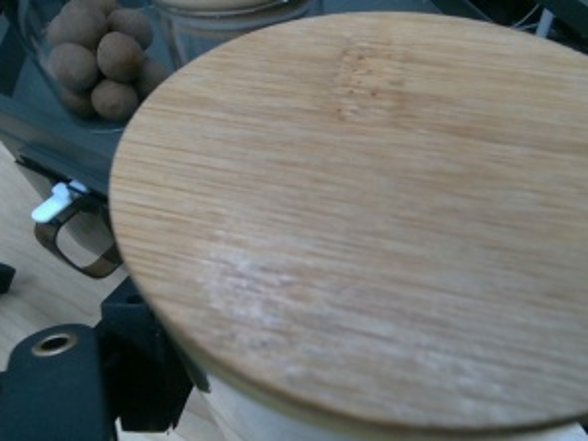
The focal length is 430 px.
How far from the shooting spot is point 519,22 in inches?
65.83

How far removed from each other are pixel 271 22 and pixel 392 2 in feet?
0.699

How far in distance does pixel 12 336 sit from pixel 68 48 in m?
0.206

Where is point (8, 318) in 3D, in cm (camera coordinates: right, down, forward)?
(-20.0, 6.9, 31.7)

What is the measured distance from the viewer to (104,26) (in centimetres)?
21.7

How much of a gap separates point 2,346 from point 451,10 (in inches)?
15.00

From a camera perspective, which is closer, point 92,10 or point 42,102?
point 92,10

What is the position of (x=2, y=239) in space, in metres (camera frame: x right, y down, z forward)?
(-0.237, 0.015, 0.369)

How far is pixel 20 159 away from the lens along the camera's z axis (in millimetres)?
252

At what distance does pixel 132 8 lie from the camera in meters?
0.221

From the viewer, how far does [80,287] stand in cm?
32.8

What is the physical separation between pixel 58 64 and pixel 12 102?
4.0 cm

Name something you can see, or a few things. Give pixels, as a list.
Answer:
- bamboo-lidded jar [422,221]

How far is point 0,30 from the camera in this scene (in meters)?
0.290

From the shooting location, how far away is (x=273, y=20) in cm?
14.6

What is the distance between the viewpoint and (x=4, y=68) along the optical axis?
27.6cm

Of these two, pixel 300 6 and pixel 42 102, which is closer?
pixel 300 6

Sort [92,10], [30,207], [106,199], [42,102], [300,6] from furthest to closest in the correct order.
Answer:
[30,207], [42,102], [106,199], [92,10], [300,6]
